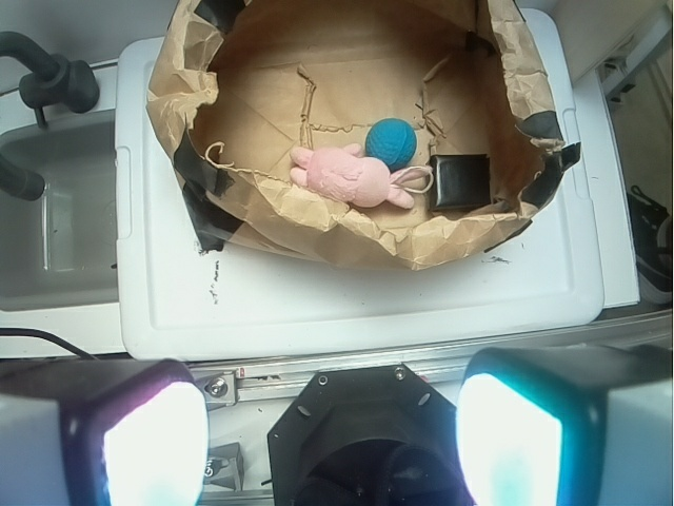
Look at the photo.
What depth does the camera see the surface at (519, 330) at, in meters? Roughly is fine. 0.29 m.
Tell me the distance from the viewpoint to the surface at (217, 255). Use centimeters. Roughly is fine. 29 cm.
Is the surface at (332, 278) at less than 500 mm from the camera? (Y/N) Y.
